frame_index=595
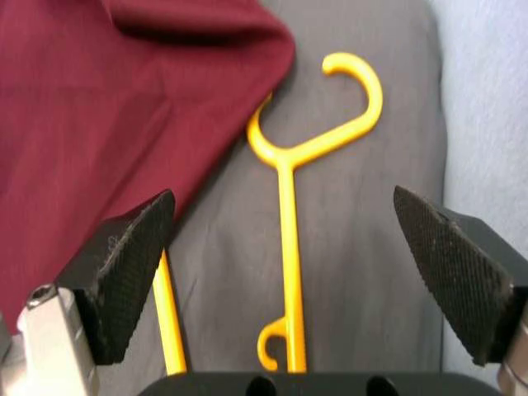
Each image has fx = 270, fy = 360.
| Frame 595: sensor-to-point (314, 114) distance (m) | 0.224 |
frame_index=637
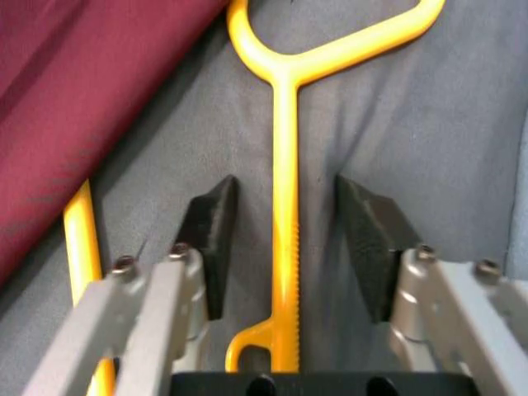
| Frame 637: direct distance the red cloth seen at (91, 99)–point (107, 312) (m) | 0.094 |
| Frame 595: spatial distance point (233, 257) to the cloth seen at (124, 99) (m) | 0.125 |
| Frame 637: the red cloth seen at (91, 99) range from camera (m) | 0.132 |
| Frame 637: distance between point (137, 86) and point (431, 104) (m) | 0.156 |
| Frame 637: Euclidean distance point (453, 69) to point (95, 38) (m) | 0.189 |
